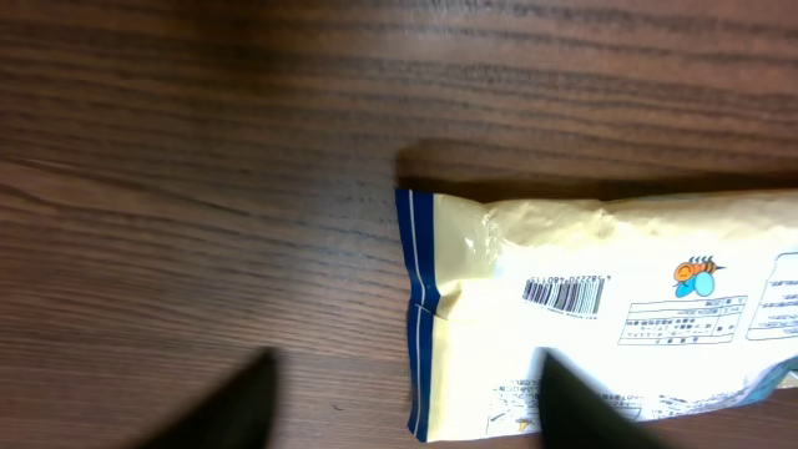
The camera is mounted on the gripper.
Swinging the camera right or left would put the barcode @ [569, 294] closer to the centre of view. Which is it? Answer: Right.
Which side edge of the frame is the package @ [644, 284] farthest from: right or left? Answer: Left.
